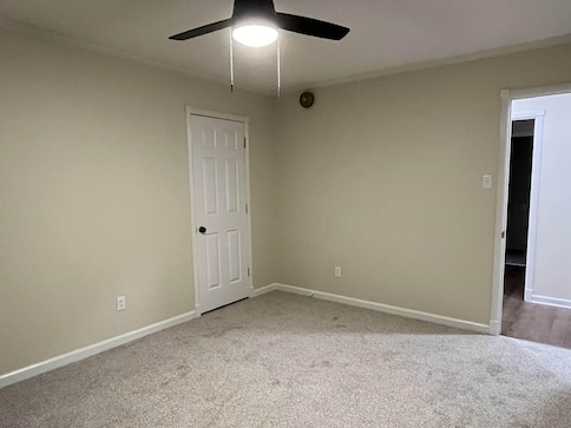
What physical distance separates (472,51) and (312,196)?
82.3 inches

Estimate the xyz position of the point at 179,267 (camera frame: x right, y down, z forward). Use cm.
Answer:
(-100, 51, 377)

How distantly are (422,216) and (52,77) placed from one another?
3.19 m

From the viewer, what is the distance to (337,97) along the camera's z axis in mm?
4088

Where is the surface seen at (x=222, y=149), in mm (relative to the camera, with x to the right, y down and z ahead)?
(-648, -668, 4110)

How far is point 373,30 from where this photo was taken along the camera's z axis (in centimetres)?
270

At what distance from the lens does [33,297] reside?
2.80 meters

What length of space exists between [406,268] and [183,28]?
2.80 meters

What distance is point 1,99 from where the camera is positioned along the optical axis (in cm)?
262

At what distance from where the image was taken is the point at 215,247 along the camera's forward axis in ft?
13.5

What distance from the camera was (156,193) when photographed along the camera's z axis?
3.54 m

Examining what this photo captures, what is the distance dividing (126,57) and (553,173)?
4.22m

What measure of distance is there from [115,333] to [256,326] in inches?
47.3

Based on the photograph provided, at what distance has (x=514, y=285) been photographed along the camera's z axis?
188 inches

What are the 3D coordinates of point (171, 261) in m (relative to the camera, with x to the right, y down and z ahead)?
(-1.06, 0.44, 3.69)

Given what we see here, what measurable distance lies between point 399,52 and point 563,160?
7.26 ft

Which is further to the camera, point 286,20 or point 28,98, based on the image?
point 28,98

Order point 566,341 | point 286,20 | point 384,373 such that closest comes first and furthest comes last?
point 286,20 → point 384,373 → point 566,341

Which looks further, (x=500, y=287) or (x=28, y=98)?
(x=500, y=287)

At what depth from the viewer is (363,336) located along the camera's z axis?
3.34 metres

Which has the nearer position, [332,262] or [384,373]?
[384,373]

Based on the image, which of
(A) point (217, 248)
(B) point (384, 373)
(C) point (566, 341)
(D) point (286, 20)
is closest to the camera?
(D) point (286, 20)

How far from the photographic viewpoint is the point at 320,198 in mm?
4356
